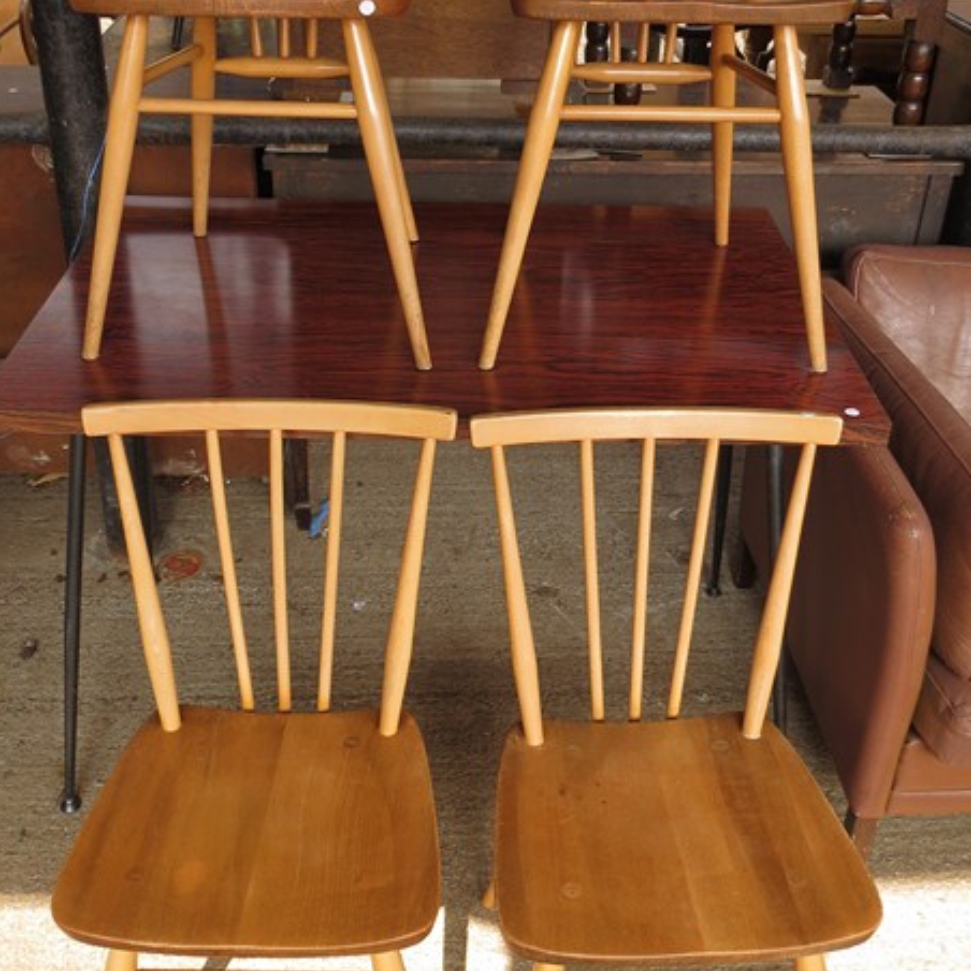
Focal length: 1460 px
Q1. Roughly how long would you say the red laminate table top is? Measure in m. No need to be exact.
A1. about 1.0 metres

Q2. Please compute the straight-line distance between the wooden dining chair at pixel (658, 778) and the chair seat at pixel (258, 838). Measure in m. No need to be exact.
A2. about 0.4 metres

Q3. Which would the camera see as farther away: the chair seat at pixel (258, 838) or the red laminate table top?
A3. the red laminate table top

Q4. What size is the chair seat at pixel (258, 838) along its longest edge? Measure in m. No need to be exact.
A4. about 0.4 metres

